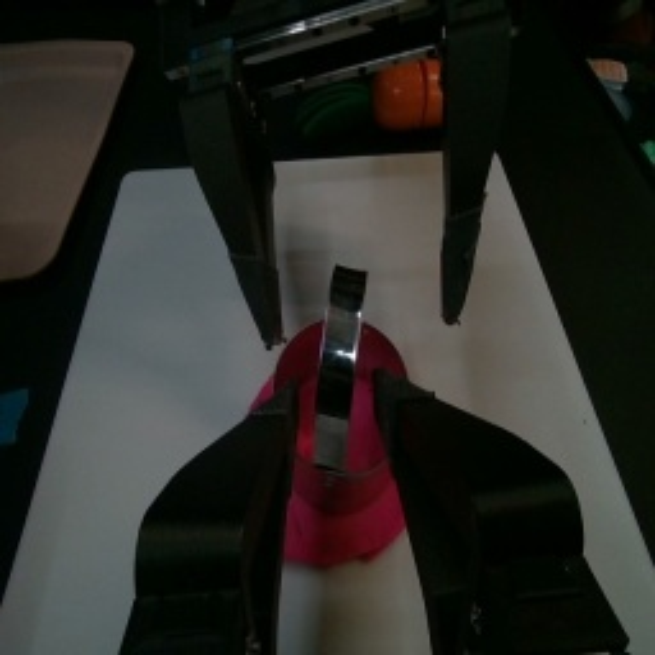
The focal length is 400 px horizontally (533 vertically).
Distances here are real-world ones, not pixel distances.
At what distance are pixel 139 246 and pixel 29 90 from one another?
210 millimetres

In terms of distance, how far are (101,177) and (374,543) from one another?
0.285m

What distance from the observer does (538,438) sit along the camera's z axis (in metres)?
0.210

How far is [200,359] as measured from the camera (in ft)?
0.775

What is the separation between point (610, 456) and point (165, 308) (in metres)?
0.259

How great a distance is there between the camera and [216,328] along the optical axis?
0.245m

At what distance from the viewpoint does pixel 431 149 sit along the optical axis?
12.31 inches

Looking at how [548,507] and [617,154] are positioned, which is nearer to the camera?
[548,507]

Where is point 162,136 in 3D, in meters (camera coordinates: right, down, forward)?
(-0.138, -0.120, 0.332)

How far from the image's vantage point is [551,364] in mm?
230

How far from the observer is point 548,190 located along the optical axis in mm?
292

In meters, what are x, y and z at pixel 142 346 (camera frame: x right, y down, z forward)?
(-0.111, 0.008, 0.239)

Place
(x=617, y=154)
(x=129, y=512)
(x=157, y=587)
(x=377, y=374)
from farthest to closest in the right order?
(x=617, y=154) → (x=129, y=512) → (x=377, y=374) → (x=157, y=587)

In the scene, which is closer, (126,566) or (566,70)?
(126,566)

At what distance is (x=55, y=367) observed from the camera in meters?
0.233

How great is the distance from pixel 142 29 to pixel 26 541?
39.2 cm

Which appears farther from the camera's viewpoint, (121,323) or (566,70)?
(566,70)

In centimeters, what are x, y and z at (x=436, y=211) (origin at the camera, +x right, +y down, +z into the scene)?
(7.8, -6.3, 28.5)

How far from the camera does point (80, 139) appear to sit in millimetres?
329

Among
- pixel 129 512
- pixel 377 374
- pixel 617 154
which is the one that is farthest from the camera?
pixel 617 154

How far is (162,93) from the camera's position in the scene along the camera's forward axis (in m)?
0.361

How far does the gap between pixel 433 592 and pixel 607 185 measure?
0.293 meters

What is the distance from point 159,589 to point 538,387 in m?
0.214
